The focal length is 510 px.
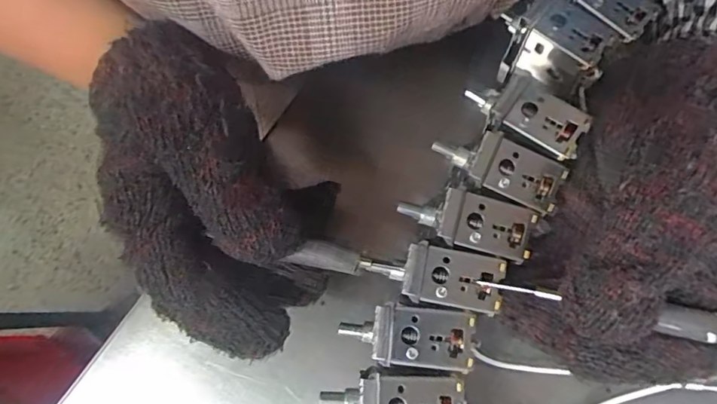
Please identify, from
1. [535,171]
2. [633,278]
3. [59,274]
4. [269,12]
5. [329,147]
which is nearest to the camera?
[633,278]

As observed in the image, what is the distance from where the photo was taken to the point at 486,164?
20.5 cm

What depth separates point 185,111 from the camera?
7.33 inches

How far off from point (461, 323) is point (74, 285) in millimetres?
1208

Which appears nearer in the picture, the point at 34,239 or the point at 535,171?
the point at 535,171

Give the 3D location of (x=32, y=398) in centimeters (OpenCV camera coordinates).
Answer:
(-69.8, 41.9, 109.0)

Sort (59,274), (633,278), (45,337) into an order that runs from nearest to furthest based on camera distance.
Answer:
(633,278) < (45,337) < (59,274)

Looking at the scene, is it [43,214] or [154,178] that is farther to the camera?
[43,214]

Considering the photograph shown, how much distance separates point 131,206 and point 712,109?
0.676 ft

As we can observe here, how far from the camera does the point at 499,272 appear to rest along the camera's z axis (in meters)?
0.198

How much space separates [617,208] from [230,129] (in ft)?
0.458

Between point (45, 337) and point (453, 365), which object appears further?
point (45, 337)

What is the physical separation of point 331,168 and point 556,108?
0.156 meters

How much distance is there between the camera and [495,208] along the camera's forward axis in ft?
0.669

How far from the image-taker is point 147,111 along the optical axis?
18.5 cm

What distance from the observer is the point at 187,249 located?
19.1 cm

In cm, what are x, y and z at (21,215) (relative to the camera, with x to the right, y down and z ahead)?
(-79.0, 3.1, 119.5)

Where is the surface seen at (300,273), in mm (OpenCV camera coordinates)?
(-23, 29, 207)

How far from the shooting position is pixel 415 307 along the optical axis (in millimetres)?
197

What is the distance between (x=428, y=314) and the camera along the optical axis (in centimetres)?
19.6

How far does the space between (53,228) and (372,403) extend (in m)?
1.235

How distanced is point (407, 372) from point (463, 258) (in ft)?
0.159

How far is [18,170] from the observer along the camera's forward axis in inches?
48.15
